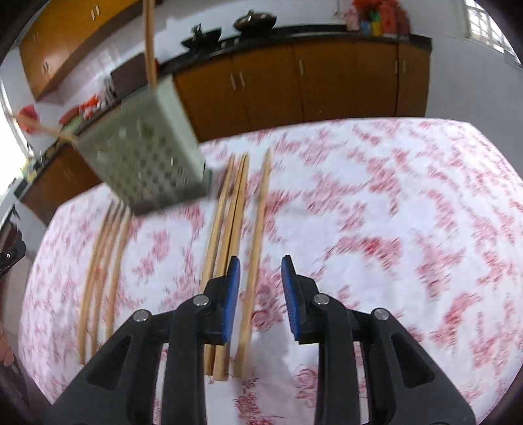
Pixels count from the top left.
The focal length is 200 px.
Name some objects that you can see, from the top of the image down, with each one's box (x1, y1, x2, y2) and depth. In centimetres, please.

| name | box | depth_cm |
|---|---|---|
| brown wooden cabinet | [294, 40, 355, 122] | 100.7 |
| brown wooden cabinet | [353, 42, 398, 117] | 93.1 |
| brown wooden cabinet | [233, 45, 303, 130] | 111.9 |
| brown wooden cabinet | [175, 57, 250, 142] | 111.8 |
| wooden chopstick | [234, 149, 271, 378] | 11.9 |
| wooden chopstick | [213, 154, 249, 381] | 12.3 |
| wooden chopstick | [204, 154, 246, 376] | 12.7 |
| wooden chopstick | [200, 155, 234, 293] | 17.3 |
| wooden chopstick | [91, 202, 125, 356] | 19.4 |
| wooden chopstick | [106, 207, 132, 339] | 22.8 |

